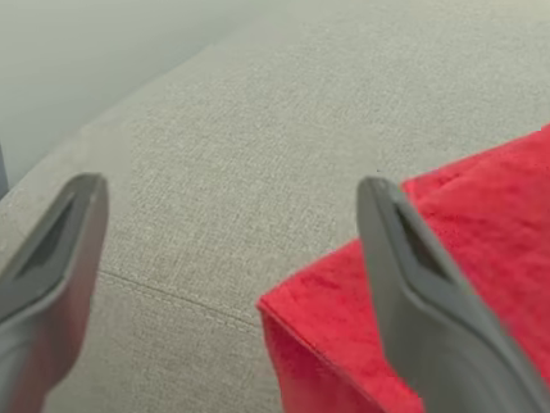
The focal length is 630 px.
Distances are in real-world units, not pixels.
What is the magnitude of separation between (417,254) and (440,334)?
0.014 m

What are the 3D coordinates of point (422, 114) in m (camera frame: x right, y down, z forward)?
(0.112, -0.070, 0.484)

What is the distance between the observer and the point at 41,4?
704mm

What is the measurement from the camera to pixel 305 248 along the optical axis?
35.9cm

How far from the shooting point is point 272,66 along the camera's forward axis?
552 millimetres

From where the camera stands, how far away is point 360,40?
61.8cm

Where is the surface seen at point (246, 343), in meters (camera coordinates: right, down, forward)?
(-0.015, 0.071, 0.332)

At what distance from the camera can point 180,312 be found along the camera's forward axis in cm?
34.4

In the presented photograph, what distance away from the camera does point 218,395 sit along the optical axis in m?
0.333

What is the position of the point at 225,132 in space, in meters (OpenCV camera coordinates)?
(-0.035, -0.053, 0.445)

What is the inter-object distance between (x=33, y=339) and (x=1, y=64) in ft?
2.256

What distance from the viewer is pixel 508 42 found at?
2.117 feet

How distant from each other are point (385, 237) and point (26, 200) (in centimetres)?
35.8

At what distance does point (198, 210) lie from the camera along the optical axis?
37.9 centimetres

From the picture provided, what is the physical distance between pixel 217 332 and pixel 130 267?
0.213 feet

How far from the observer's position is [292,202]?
1.265 feet
